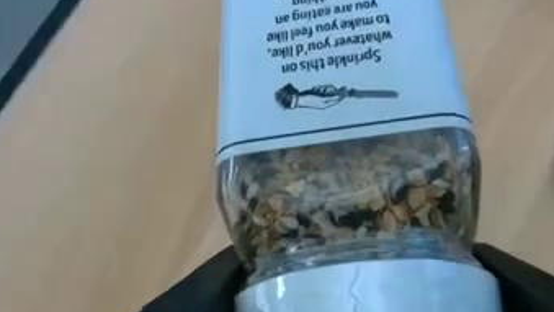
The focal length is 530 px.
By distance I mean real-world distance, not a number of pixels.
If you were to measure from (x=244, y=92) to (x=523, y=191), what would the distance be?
3.99 inches

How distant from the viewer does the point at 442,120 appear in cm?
8.7

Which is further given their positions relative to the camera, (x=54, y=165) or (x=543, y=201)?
(x=543, y=201)

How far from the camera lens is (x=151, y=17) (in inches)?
8.69

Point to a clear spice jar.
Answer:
[340, 100]

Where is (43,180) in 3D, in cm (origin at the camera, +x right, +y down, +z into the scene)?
(-8.8, 1.0, 20.3)

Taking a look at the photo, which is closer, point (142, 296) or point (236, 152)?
point (236, 152)

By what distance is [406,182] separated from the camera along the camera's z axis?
0.272 ft

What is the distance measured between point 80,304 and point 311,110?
0.420ft

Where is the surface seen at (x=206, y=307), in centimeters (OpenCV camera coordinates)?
(-1.0, 2.2, 7.6)

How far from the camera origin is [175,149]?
0.19 metres

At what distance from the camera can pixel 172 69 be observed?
20.8 centimetres

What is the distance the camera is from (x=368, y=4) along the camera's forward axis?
0.10m

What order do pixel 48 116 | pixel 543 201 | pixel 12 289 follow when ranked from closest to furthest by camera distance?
pixel 12 289, pixel 48 116, pixel 543 201

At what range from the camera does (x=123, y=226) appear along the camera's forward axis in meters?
0.19

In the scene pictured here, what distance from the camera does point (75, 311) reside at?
179mm

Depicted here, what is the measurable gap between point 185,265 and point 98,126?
68 millimetres
